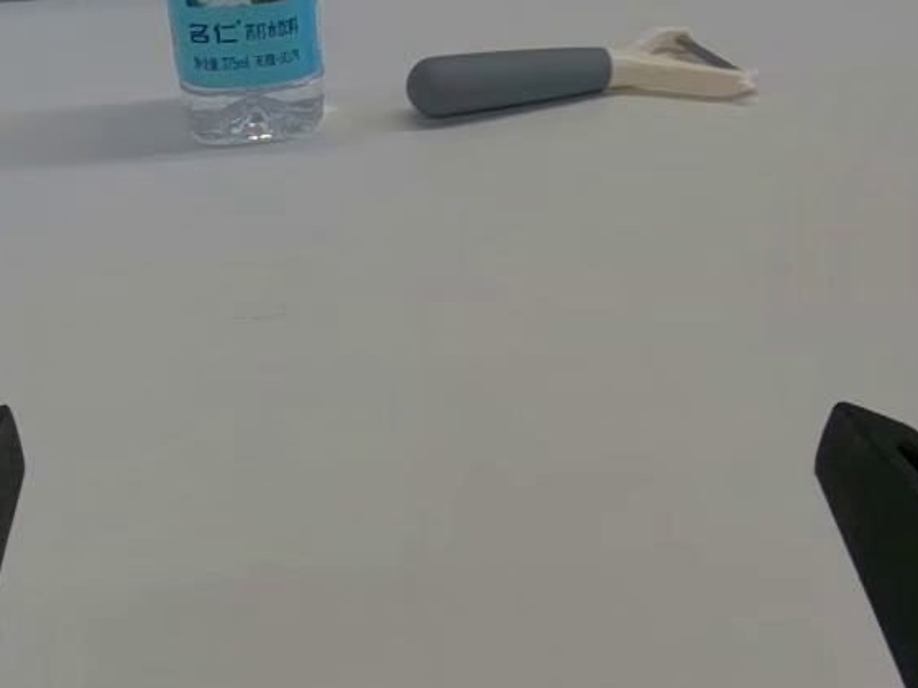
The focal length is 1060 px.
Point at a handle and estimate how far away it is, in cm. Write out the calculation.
Pixel: (459, 84)
Edge pixels: (407, 89), (612, 70)
Apparent size = sqrt((612 - 407)^2 + (89 - 70)^2) = 206 px
True size: about 8.7 cm
Depth = focal length * true size / apparent size = 1060 * 8.7 / 206 = 44.8 cm
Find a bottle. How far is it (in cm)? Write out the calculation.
Pixel: (232, 27)
Edge pixels: (169, 14), (315, 5)
Apparent size = sqrt((315 - 169)^2 + (14 - 5)^2) = 146 px
True size: about 5.5 cm
Depth = focal length * true size / apparent size = 1060 * 5.5 / 146 = 39.9 cm
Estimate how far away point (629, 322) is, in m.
0.317
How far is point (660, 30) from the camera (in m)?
0.476
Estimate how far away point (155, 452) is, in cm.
28.4
